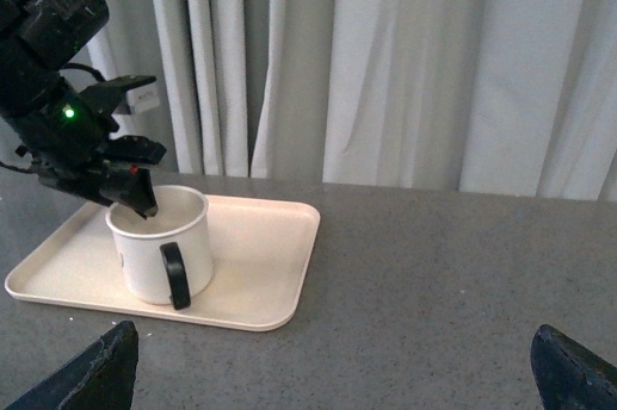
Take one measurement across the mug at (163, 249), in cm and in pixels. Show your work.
Physical span ≈ 8.4 cm
Endpoints: (121, 263), (208, 235)
Apparent span = √((208 − 121)² + (263 − 235)²) = 91 px
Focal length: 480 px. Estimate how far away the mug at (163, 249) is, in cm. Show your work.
Depth = focal length × physical span ÷ apparent span = 480 × 8.4 ÷ 91 = 44.3 cm
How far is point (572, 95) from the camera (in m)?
0.549
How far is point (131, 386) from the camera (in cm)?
9.5
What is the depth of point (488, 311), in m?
0.454
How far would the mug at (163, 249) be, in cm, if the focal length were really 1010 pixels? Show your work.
Depth = focal length × physical span ÷ apparent span = 1010 × 8.4 ÷ 91 = 93.2 cm
